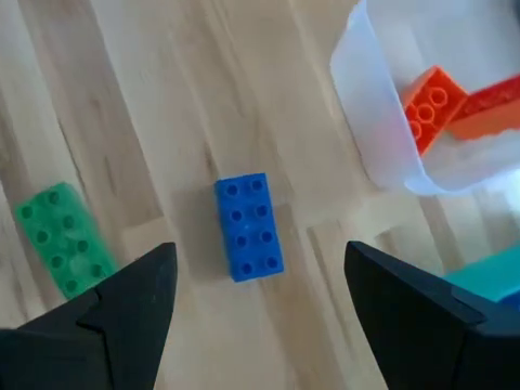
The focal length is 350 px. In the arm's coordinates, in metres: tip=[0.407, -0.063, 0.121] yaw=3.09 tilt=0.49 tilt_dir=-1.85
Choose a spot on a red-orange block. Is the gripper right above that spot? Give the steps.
Red-orange block: pixel (433, 98)
Going straight down, the gripper lands at: (228, 245)
Error right in the image ~ 0.147 m
Error up in the image ~ 0.104 m
Image right, in the arm's axes = (cos(yaw), sin(yaw)) = (cos(3.09), sin(3.09)) = (-0.999, 0.052)
Image up, in the arm's axes = (-sin(yaw), cos(yaw)) = (-0.052, -0.999)
Move = error right * image right + error up * image up = 0.147 * (-0.999, 0.052) + 0.104 * (-0.052, -0.999) = (-0.152, -0.096) m
New position = tip + move = (0.407, -0.063) + (-0.152, -0.096) = (0.255, -0.159) m
Distance to move = sqrt((-0.152)**2 + (-0.096)**2) = 0.180 m
Lined up (within 0.02 m)? 0.180 >= 0.02, so no
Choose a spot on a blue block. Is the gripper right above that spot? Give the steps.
Blue block: pixel (243, 198)
Going straight down, the gripper lands at: (228, 245)
Error right in the image ~ 0.009 m
Error up in the image ~ 0.030 m
Image right, in the arm's axes = (cos(yaw), sin(yaw)) = (cos(3.09), sin(3.09)) = (-0.999, 0.052)
Image up, in the arm's axes = (-sin(yaw), cos(yaw)) = (-0.052, -0.999)
Move = error right * image right + error up * image up = 0.009 * (-0.999, 0.052) + 0.030 * (-0.052, -0.999) = (-0.011, -0.030) m
New position = tip + move = (0.407, -0.063) + (-0.011, -0.030) = (0.396, -0.093) m
Distance to move = sqrt((-0.011)**2 + (-0.030)**2) = 0.032 m
Lined up (within 0.02 m)? 0.032 >= 0.02, so no
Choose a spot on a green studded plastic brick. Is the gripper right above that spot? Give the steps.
Green studded plastic brick: pixel (57, 222)
Going straight down, the gripper lands at: (228, 245)
Error right in the image ~ -0.100 m
Error up in the image ~ 0.013 m
Image right, in the arm's axes = (cos(yaw), sin(yaw)) = (cos(3.09), sin(3.09)) = (-0.999, 0.052)
Image up, in the arm's axes = (-sin(yaw), cos(yaw)) = (-0.052, -0.999)
Move = error right * image right + error up * image up = -0.100 * (-0.999, 0.052) + 0.013 * (-0.052, -0.999) = (0.099, -0.018) m
New position = tip + move = (0.407, -0.063) + (0.099, -0.018) = (0.506, -0.081) m
Distance to move = sqrt(0.099**2 + (-0.018)**2) = 0.101 m
Lined up (within 0.02 m)? 0.101 >= 0.02, so no
